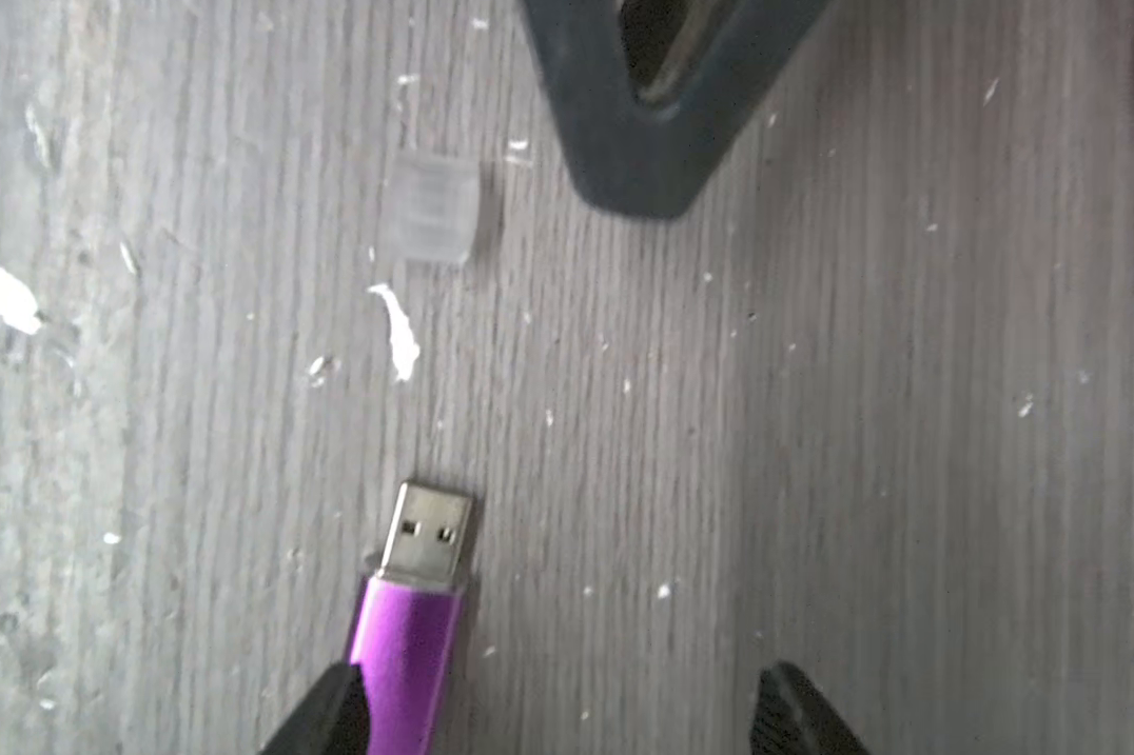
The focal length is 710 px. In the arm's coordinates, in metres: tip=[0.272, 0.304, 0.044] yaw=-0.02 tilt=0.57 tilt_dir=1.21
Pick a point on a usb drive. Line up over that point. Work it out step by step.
Usb drive: pixel (412, 596)
Going straight down, the gripper lands at: (544, 613)
Offset right in the picture ≈ -0.022 m
Offset up in the picture ≈ 0.007 m
Picture right, in the arm's axes = (cos(yaw), sin(yaw)) = (cos(-0.02), sin(-0.02)) = (1.000, -0.020)
Picture up, in the arm's axes = (-sin(yaw), cos(yaw)) = (0.020, 1.000)
Move = offset right × picture right + offset up × picture up = -0.022 × (1.000, -0.020) + 0.007 × (0.020, 1.000) = (-0.022, 0.007) m
Target = tip + move = (0.272, 0.304) + (-0.022, 0.007) = (0.250, 0.311) m
Distance to move = √((-0.022)² + 0.007²) = 0.023 m
Lined up to begin with (within 0.02 m)? 0.023 ≥ 0.02, so no
